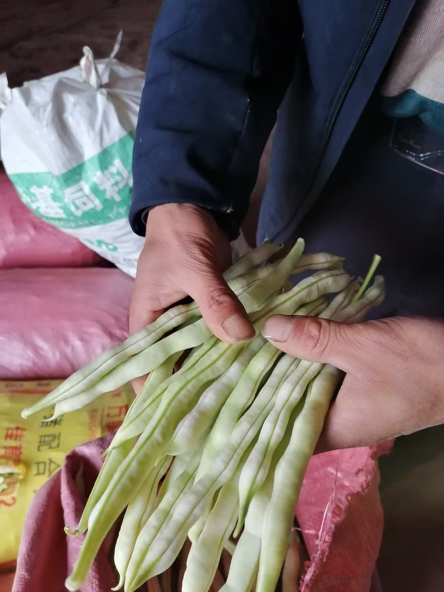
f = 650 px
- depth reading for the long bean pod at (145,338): 39.3 cm.
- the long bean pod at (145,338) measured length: 19.0 cm.
